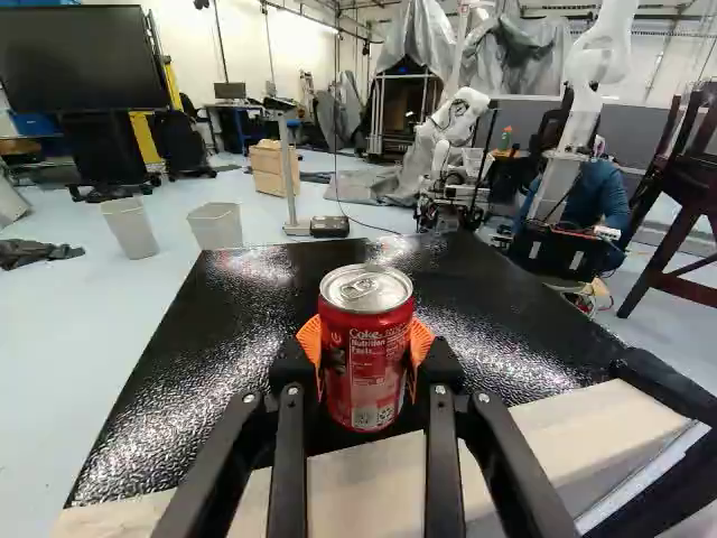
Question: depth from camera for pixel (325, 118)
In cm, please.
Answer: Looks like 666.3 centimeters.

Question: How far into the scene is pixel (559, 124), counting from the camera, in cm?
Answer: That's 183.7 centimeters.

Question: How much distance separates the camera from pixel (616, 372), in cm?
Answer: Looks like 23.2 centimeters.

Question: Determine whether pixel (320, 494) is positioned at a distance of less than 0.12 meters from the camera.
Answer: no

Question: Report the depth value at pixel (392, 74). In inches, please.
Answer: I'd estimate 165.7 inches.

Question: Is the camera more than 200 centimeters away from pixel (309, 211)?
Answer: yes

